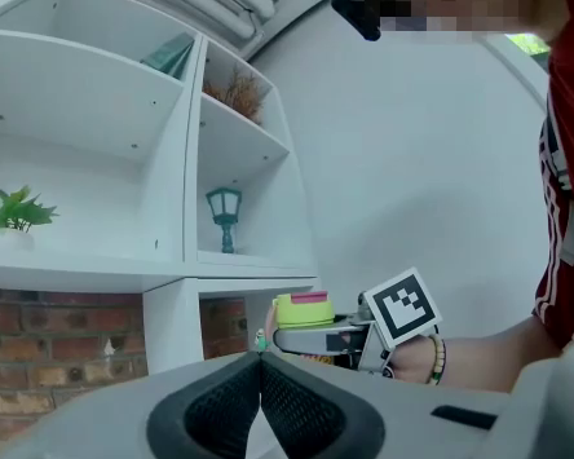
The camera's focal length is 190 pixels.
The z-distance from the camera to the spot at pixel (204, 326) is forty-four centimetres.
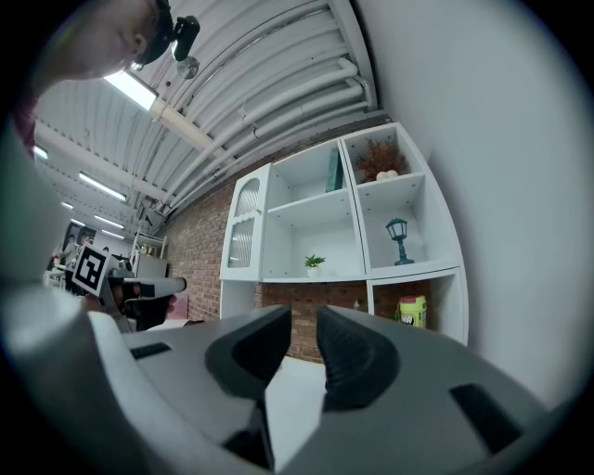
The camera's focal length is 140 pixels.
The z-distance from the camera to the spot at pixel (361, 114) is one hundred three centimetres.
